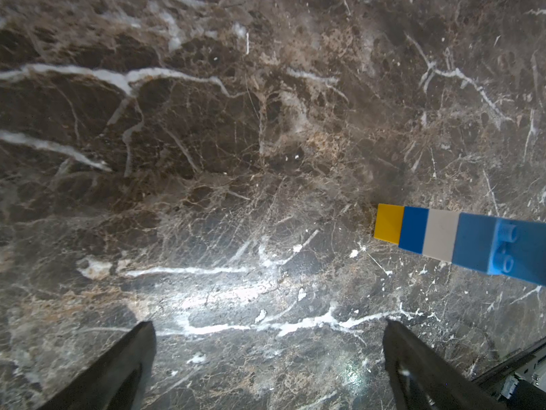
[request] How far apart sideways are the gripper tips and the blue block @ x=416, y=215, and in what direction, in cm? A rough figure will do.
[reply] Around 11 centimetres right.
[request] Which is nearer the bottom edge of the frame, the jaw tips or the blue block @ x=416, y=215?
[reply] The jaw tips are closer to the bottom edge than the blue block @ x=416, y=215.
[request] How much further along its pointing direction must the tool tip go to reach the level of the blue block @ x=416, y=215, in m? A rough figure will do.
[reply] 0.09 metres in the pointing direction.
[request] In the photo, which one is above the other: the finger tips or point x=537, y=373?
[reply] The finger tips appear above point x=537, y=373 in the photo.
